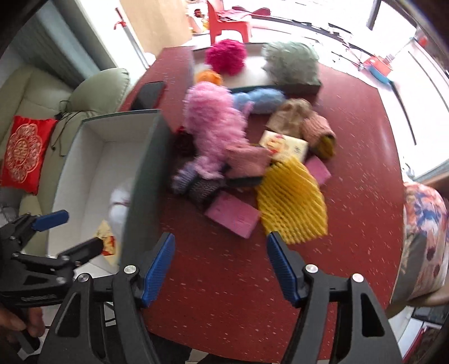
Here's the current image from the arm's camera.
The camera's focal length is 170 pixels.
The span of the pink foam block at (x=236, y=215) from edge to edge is 1.7 inches.
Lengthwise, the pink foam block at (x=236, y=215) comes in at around 2.7 inches.
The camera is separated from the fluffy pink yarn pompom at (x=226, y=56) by 11.3 inches.
